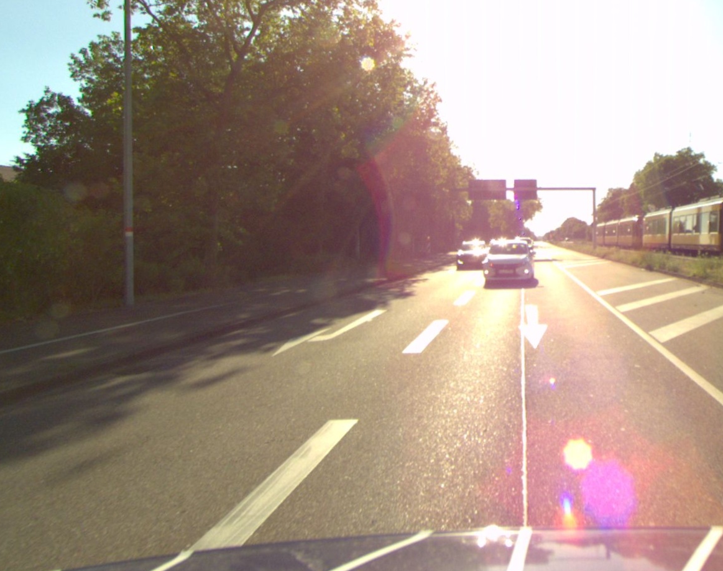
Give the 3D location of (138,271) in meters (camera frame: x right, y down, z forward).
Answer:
(-5.47, -0.43, 17.44)

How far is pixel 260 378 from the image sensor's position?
7.92 meters

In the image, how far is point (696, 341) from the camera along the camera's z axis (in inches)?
300

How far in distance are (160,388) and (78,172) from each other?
93.5ft

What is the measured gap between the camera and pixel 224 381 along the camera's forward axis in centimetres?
789

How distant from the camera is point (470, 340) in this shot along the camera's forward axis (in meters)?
9.25

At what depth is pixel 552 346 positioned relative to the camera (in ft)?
27.2

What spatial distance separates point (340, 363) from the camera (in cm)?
838

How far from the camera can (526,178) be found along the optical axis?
4977 centimetres

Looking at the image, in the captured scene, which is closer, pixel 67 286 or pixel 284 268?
pixel 67 286

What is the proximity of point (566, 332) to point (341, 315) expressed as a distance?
5754 mm

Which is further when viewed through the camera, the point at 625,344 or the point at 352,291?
the point at 352,291

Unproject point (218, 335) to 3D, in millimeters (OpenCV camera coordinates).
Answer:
(-2236, 828, 11083)

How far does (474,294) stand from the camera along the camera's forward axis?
1666 centimetres

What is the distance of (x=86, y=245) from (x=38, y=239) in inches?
103

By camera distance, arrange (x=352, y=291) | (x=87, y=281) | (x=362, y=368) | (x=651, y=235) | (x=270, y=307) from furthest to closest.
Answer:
(x=651, y=235)
(x=352, y=291)
(x=87, y=281)
(x=270, y=307)
(x=362, y=368)

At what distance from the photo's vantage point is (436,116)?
35567mm

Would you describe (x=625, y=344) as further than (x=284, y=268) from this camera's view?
No

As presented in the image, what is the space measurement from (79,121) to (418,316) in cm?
3491

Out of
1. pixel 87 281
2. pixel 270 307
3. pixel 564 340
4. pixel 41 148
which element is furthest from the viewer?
pixel 41 148

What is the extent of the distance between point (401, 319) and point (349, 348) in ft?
9.51

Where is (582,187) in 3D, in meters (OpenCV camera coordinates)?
(20.46, -9.00, 48.66)

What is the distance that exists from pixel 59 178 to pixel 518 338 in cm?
3777
